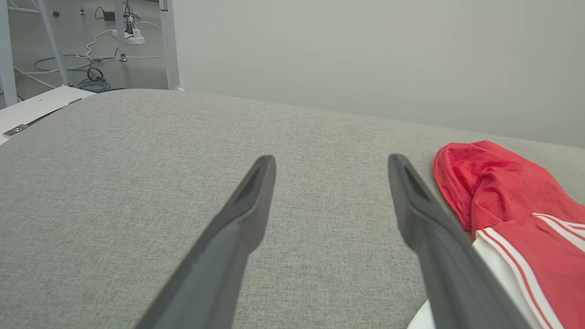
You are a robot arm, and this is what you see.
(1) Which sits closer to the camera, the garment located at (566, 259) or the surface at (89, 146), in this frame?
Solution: garment located at (566, 259)
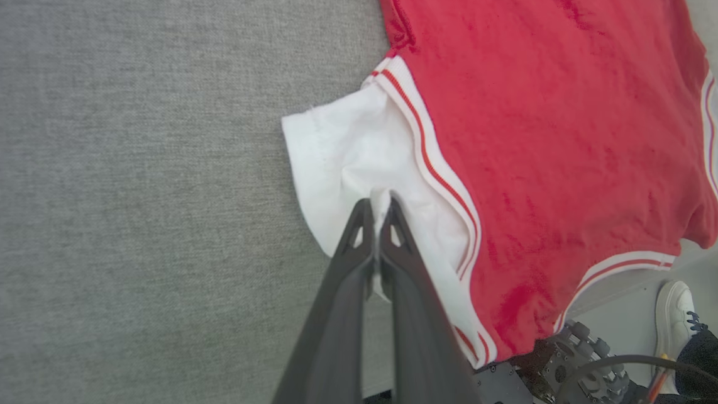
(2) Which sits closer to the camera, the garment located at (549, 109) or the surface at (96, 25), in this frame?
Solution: surface at (96, 25)
